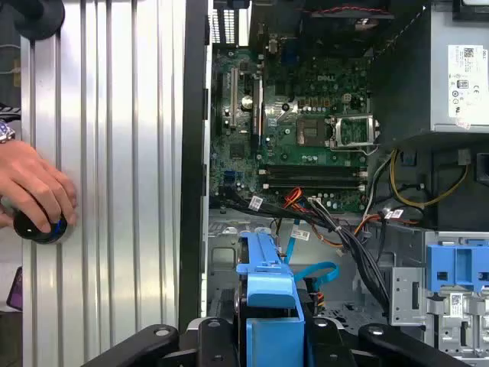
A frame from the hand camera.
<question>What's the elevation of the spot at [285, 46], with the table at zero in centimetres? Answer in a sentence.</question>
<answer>Its height is 3.3 centimetres.</answer>
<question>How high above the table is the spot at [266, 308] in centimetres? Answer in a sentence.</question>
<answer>Its height is 35.3 centimetres.</answer>
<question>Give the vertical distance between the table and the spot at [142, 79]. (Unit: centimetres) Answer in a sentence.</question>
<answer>Its height is 0.0 centimetres.</answer>
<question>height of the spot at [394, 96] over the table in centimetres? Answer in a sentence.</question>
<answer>It's 7.7 centimetres up.</answer>
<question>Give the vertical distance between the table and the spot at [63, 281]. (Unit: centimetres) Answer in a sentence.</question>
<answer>Its height is 0.0 centimetres.</answer>
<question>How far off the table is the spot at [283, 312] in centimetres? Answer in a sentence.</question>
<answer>It's 35.2 centimetres up.</answer>
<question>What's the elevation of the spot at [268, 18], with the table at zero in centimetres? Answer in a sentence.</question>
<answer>Its height is 9.2 centimetres.</answer>
